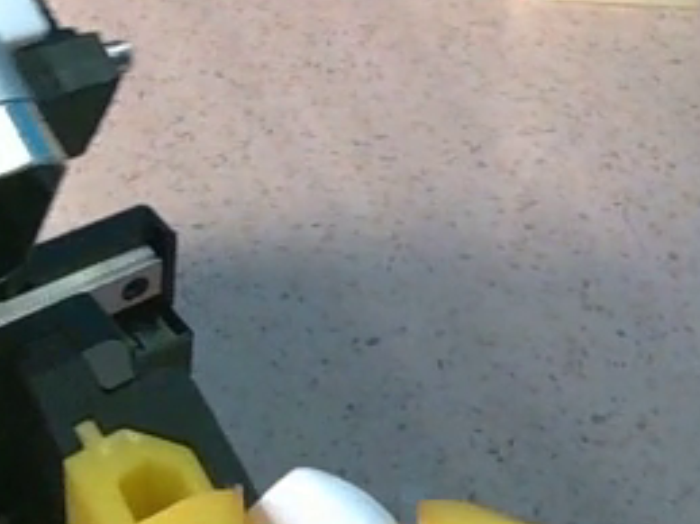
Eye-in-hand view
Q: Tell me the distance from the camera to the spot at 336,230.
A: The range from the camera to the spot at 336,230 is 0.44 m.
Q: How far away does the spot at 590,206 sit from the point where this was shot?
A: From the viewpoint of this photo, the spot at 590,206 is 0.44 m away.
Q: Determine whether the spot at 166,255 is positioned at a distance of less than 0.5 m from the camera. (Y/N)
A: Y
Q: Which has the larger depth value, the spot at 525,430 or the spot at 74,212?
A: Of the pair the spot at 525,430 and the spot at 74,212, the one farther out is the spot at 74,212.
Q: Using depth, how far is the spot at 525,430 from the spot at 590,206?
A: The direct distance between the spot at 525,430 and the spot at 590,206 works out to 0.11 m.
